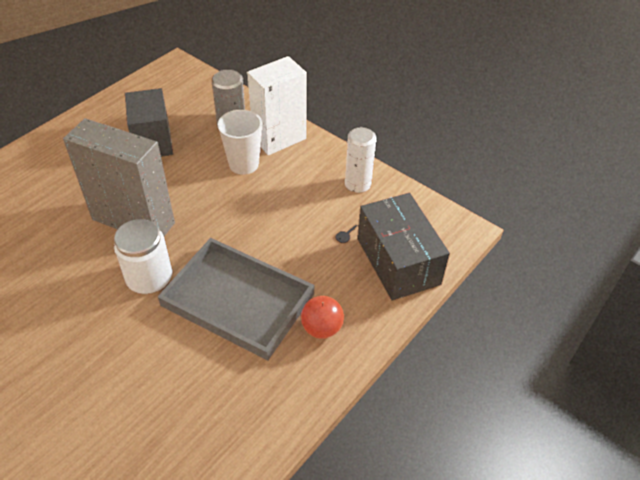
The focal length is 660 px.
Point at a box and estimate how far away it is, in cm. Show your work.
Location: (402, 246)
Edges: (378, 201), (427, 289)
Size in the image = √((427 − 378)² + (289 − 201)²) = 101 px
True size ≈ 18.3 cm
Distance from the camera = focal length × true size ÷ size in the image = 660 × 18.3 ÷ 101 = 119.6 cm
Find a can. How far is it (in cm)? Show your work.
Location: (227, 92)
Edges: (225, 70), (230, 111)
Size in the image = √((230 − 225)² + (111 − 70)²) = 41 px
True size ≈ 8.8 cm
Distance from the camera = focal length × true size ÷ size in the image = 660 × 8.8 ÷ 41 = 141.7 cm
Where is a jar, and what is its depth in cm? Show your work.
Location: (142, 256)
Edges: (133, 220), (151, 292)
Size in the image = √((151 − 133)² + (292 − 220)²) = 74 px
True size ≈ 13.2 cm
Distance from the camera = focal length × true size ÷ size in the image = 660 × 13.2 ÷ 74 = 117.7 cm
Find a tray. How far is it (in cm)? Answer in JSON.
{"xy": [237, 297], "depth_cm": 118.4}
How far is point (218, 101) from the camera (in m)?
1.420
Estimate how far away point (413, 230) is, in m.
1.174
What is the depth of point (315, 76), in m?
3.156
